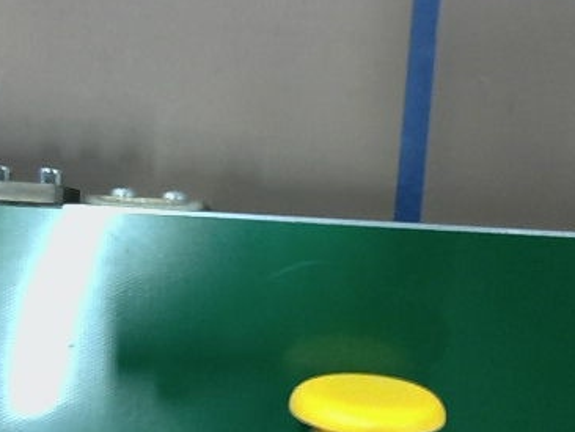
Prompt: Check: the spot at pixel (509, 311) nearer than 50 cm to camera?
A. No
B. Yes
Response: B

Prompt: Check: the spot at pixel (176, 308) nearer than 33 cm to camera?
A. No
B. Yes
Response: B

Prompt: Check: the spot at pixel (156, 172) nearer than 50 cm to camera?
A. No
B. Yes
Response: B

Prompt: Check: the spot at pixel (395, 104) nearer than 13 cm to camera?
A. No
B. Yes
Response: A

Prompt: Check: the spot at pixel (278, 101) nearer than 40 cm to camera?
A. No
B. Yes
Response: B

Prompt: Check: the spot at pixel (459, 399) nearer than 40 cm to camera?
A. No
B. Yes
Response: B

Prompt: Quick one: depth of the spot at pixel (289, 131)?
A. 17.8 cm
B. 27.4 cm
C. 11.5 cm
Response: B

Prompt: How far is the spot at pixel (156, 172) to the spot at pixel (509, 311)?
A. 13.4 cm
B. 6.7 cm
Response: A

